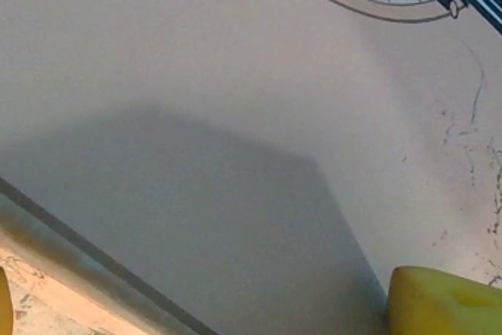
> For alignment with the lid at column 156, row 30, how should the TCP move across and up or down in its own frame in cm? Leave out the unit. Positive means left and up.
[0.6, 4.1]
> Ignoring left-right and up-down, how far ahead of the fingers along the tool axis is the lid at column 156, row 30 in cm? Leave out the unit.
1.5
